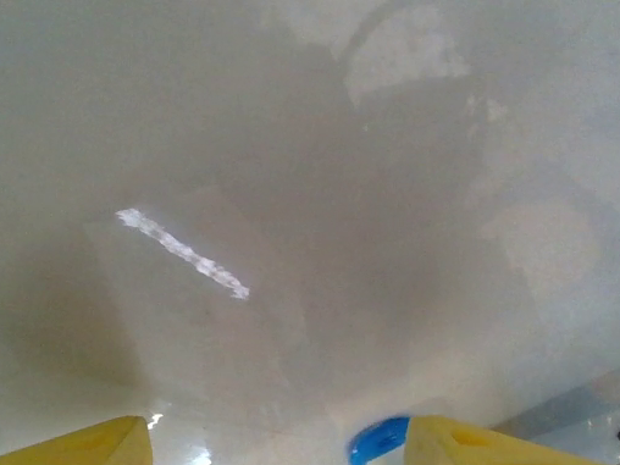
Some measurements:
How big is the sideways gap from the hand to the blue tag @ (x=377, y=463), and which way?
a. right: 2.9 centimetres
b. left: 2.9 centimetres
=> a
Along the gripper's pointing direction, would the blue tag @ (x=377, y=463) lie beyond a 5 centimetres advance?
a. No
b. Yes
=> a
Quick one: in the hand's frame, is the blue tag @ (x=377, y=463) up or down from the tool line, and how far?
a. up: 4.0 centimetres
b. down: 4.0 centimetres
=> b
